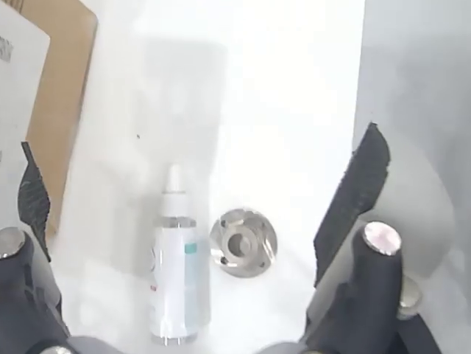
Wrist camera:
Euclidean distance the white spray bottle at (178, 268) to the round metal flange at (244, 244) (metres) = 0.055
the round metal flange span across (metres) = 0.050
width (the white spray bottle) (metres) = 0.035
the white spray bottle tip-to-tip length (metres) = 0.139
